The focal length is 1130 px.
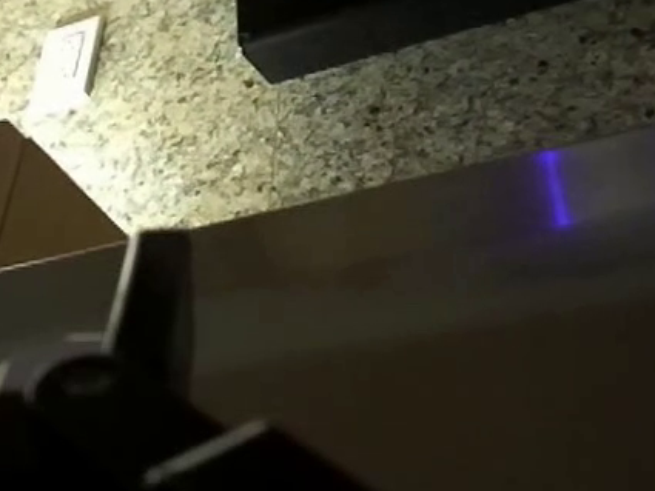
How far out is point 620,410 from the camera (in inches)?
9.96

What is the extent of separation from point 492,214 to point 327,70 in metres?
0.663

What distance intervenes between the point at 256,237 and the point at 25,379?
0.240 ft

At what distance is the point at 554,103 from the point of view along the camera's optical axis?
83.9 cm

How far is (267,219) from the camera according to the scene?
0.956 feet

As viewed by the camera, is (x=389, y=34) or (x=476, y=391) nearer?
(x=476, y=391)

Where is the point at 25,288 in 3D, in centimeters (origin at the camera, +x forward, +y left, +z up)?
(31.5, 8.5, -1.2)

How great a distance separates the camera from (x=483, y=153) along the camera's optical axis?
84.1 centimetres

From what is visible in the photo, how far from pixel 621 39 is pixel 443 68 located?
0.459ft

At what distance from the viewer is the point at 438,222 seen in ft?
0.885

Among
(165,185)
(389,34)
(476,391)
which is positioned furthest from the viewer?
(165,185)

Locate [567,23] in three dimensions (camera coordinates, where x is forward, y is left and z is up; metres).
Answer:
(0.875, -0.187, 0.173)

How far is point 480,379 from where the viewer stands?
26.2 cm

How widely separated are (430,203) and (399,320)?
2.9cm

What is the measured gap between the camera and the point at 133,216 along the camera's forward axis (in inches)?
37.59

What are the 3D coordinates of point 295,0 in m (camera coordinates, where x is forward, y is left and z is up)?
(0.878, 0.026, 0.193)

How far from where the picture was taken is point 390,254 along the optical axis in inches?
10.67

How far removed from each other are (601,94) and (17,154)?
43.6 cm

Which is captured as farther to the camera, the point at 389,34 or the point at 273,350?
the point at 389,34

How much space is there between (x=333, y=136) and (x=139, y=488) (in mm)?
820

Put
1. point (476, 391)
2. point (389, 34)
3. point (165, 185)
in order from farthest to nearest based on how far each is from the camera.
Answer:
point (165, 185) > point (389, 34) > point (476, 391)

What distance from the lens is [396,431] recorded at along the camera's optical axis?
0.270m
